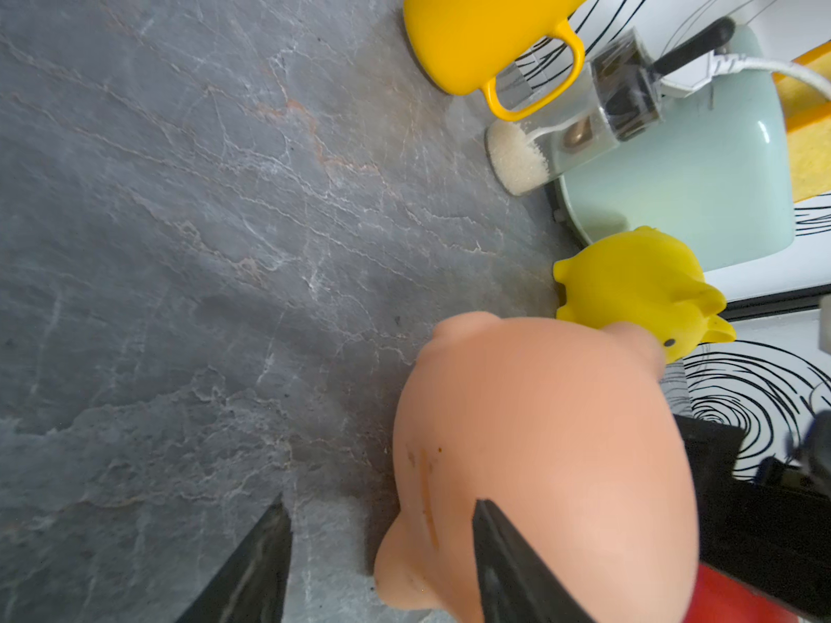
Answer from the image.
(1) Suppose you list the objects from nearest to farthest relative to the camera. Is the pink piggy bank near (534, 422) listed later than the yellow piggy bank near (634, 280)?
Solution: No
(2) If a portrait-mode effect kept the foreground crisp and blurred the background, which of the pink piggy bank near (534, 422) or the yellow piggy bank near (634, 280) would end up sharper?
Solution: The pink piggy bank
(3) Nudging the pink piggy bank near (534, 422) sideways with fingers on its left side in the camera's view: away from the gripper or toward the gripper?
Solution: Away from the gripper
